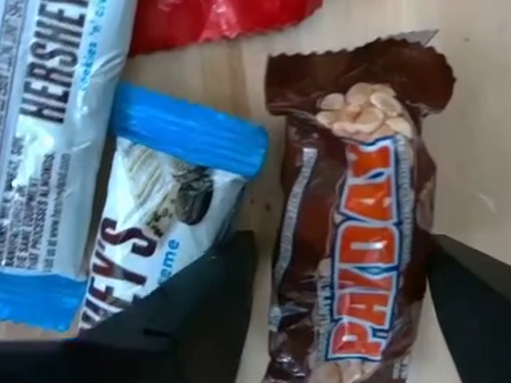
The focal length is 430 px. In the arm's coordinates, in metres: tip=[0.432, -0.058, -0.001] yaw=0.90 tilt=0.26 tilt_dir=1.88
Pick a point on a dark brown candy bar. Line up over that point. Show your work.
Dark brown candy bar: at (354, 97)
Spot straight below the gripper: (343, 252)
Gap right in the image ~ -0.003 m
Gap up in the image ~ 0.038 m
Image right, in the arm's axes = (cos(yaw), sin(yaw)) = (cos(0.90), sin(0.90)) = (0.622, 0.783)
Image up, in the arm's axes = (-sin(yaw), cos(yaw)) = (-0.783, 0.622)
Move = gap right * image right + gap up * image up = -0.003 * (0.622, 0.783) + 0.038 * (-0.783, 0.622) = (-0.032, 0.021) m
Target = tip + move = (0.432, -0.058) + (-0.032, 0.021) = (0.400, -0.037) m
Length of the move = sqrt((-0.032)**2 + 0.021**2) = 0.038 m
Lined up already (within 0.02 m)? 0.038 >= 0.02, so no
